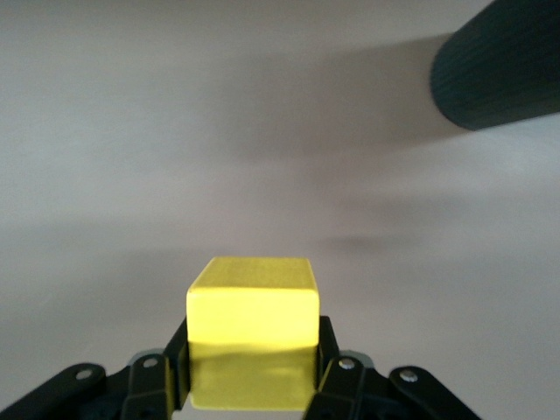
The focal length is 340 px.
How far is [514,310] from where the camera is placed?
35.1 centimetres

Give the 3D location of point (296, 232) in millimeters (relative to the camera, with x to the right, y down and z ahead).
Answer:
(14, 21, 343)

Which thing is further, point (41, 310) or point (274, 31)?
point (41, 310)

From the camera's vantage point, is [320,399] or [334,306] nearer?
[320,399]

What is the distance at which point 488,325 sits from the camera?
13.90 inches

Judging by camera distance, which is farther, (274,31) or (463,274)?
(463,274)

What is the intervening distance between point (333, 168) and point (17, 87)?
321 mm

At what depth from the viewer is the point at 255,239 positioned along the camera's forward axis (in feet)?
1.131

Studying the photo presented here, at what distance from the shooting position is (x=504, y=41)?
0.214m

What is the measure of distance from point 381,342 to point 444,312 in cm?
7.3

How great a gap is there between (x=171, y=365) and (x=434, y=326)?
31.6cm

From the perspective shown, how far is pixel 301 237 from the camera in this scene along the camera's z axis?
1.128ft

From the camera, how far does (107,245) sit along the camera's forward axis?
347mm

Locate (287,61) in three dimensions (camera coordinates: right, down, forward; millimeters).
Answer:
(5, -144, 324)

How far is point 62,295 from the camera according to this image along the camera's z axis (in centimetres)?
35.4

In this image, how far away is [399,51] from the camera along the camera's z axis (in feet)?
1.055

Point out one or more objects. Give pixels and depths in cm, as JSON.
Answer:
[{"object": "block", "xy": [252, 319], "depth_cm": 12.6}]

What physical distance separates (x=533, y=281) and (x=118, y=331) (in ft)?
1.438
